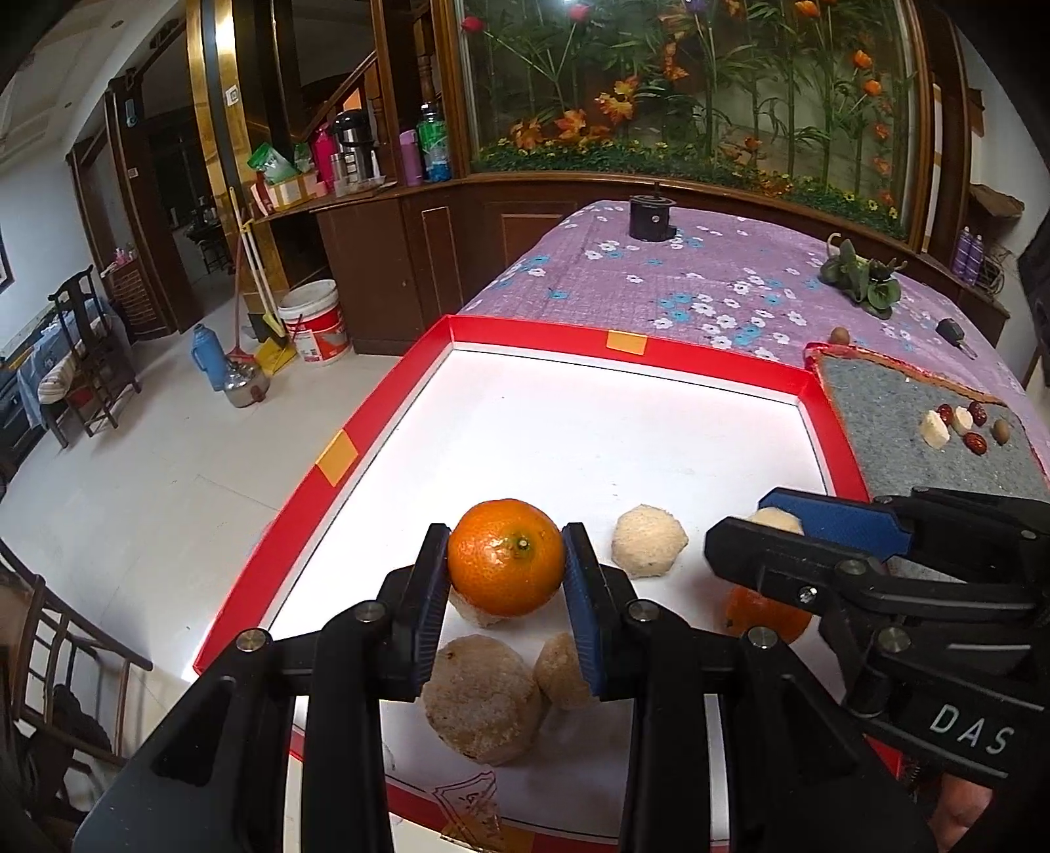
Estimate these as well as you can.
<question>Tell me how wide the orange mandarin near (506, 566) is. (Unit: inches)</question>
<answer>1.2</answer>
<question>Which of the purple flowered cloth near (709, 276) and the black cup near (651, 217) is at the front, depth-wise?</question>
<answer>purple flowered cloth</answer>
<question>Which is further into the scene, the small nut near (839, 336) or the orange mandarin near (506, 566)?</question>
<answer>small nut</answer>
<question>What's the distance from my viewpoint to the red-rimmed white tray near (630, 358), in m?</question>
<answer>0.251</answer>
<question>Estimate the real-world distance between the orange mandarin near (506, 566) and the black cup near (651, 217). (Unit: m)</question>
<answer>0.552</answer>
